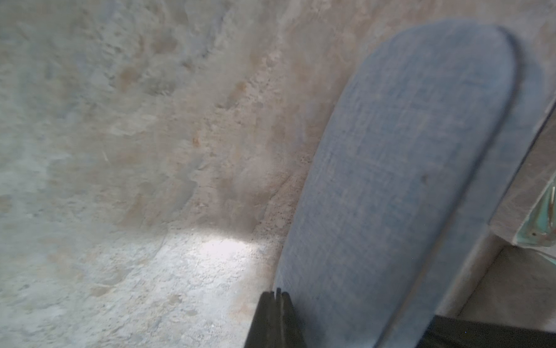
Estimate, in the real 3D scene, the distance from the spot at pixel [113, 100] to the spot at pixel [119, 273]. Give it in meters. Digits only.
0.07
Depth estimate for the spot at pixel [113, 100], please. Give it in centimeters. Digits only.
8
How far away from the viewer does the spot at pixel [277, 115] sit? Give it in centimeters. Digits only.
9
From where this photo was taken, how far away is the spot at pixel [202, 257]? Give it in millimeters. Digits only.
106
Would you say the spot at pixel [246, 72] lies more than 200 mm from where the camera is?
No
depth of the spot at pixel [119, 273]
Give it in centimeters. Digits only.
10
